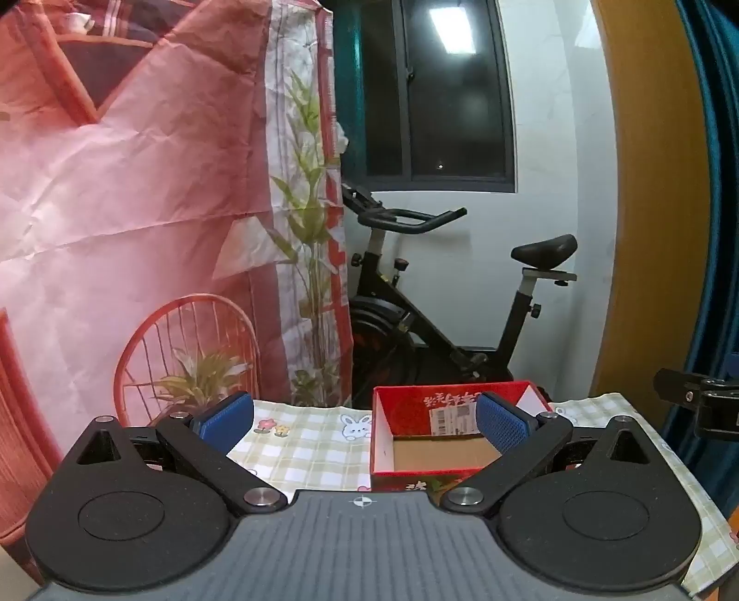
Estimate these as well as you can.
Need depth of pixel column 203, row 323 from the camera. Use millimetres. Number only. 644
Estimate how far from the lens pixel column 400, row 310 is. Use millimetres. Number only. 1316
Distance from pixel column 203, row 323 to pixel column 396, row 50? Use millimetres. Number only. 1590
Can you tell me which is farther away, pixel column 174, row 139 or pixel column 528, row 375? pixel column 528, row 375
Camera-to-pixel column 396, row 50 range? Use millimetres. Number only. 1361
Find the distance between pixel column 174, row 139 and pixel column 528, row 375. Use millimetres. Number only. 1602
